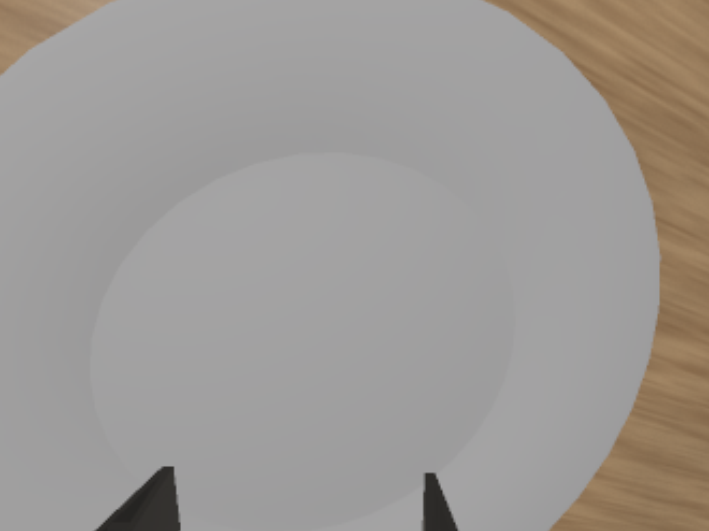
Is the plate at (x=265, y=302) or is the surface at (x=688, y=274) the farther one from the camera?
surface at (x=688, y=274)
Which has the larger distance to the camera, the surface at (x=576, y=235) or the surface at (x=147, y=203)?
surface at (x=576, y=235)
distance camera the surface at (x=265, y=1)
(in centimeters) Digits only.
18.6
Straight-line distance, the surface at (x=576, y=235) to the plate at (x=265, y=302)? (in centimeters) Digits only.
10.7
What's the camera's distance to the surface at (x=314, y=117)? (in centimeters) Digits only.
20.7
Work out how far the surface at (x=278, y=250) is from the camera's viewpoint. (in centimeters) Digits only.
22.3
